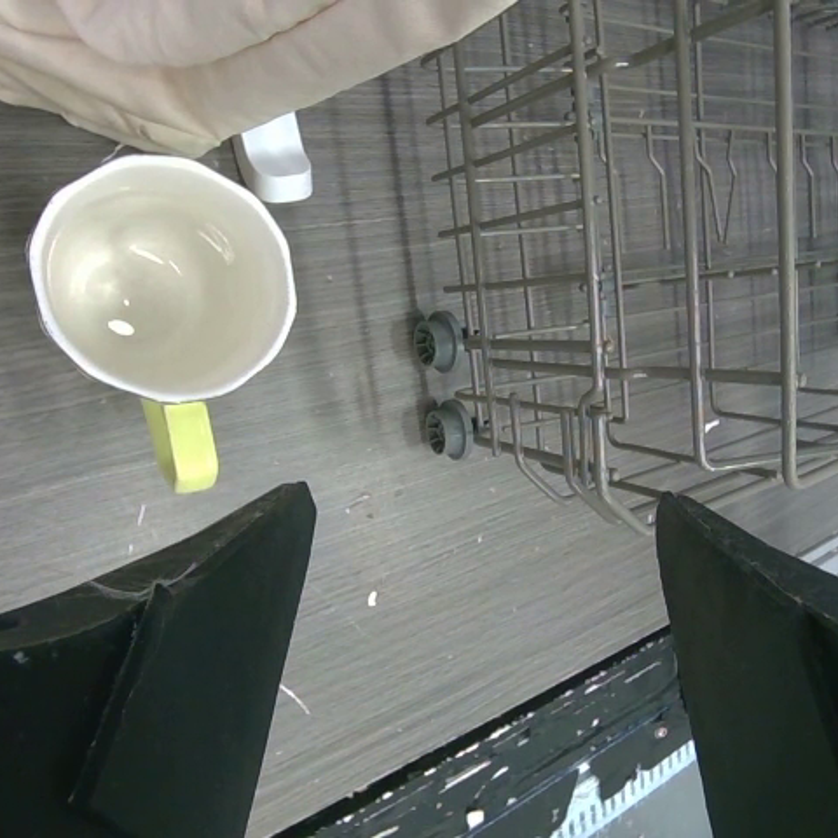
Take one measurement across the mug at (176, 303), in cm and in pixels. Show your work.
Actual size ≈ 8.1 cm
Edges: (90, 374), (275, 223)
Size in pixels = √((275 - 90)² + (374 - 223)²) = 239 px
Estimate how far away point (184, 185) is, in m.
0.24
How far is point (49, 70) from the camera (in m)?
0.23
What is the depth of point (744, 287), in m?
0.57
